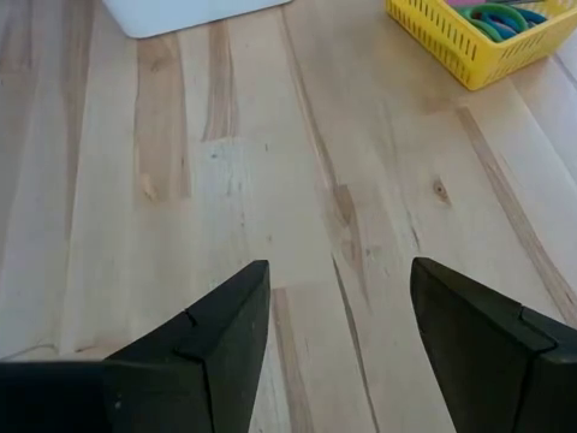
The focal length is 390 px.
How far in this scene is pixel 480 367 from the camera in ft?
0.248

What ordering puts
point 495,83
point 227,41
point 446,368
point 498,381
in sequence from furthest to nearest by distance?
point 227,41, point 495,83, point 446,368, point 498,381

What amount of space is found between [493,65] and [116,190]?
0.298 metres

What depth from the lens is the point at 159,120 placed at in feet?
1.066

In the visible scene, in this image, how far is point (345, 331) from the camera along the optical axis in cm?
22.9

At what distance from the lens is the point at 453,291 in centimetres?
8.5

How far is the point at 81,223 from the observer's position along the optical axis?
28.6 cm

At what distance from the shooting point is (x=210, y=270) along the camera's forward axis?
258 millimetres

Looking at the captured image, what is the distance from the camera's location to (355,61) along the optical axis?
334 millimetres

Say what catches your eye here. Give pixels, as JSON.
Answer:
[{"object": "yellow basket", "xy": [494, 29]}]

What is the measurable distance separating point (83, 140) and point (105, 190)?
58 mm

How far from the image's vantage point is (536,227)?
24.5 cm

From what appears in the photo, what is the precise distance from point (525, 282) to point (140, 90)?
0.331 meters

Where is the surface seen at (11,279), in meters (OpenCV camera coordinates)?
(-0.184, 0.042, 0.271)

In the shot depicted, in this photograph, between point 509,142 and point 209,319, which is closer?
point 209,319

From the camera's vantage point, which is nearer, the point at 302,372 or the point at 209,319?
the point at 209,319

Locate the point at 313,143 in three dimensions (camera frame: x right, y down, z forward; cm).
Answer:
(1.9, -5.5, 29.7)

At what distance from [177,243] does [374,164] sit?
0.490 ft
